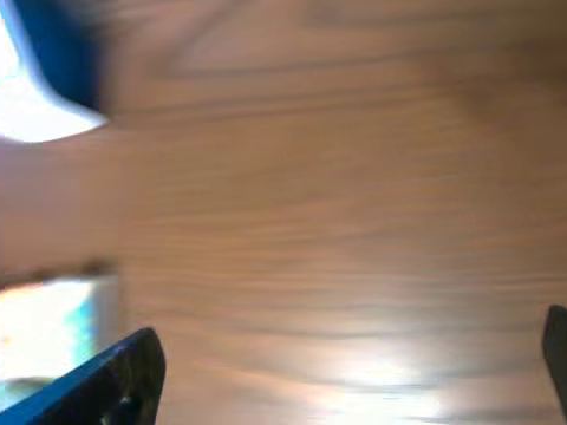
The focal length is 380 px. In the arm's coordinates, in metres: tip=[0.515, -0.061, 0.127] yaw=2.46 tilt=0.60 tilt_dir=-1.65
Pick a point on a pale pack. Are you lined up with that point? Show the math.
Pale pack: at (32, 331)
Where the gripper would land, going straight down: (428, 284)
Error right in the image ≈ -0.331 m
Error up in the image ≈ -0.055 m
Image right, in the arm's axes = (cos(yaw), sin(yaw)) = (cos(2.46), sin(2.46)) = (-0.777, 0.630)
Image up, in the arm's axes = (-sin(yaw), cos(yaw)) = (-0.630, -0.777)
Move = error right × image right + error up × image up = -0.331 × (-0.777, 0.630) + (-0.055) × (-0.630, -0.777) = (0.292, -0.166) m
New position = tip + move = (0.515, -0.061) + (0.292, -0.166) = (0.807, -0.227) m
Length of the move = √(0.292² + (-0.166)²) = 0.336 m
Lined up (within 0.02 m)? 0.336 ≥ 0.02, so no
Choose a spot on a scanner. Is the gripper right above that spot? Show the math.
Scanner: at (15, 71)
Where the gripper would land, going straight down: (428, 284)
Error right in the image ≈ -0.273 m
Error up in the image ≈ 0.143 m
Image right, in the arm's axes = (cos(yaw), sin(yaw)) = (cos(2.46), sin(2.46)) = (-0.777, 0.630)
Image up, in the arm's axes = (-sin(yaw), cos(yaw)) = (-0.630, -0.777)
Move = error right × image right + error up × image up = -0.273 × (-0.777, 0.630) + 0.143 × (-0.630, -0.777) = (0.122, -0.283) m
New position = tip + move = (0.515, -0.061) + (0.122, -0.283) = (0.637, -0.344) m
Length of the move = √(0.122² + (-0.283)²) = 0.308 m
Lined up (within 0.02 m)? 0.308 ≥ 0.02, so no
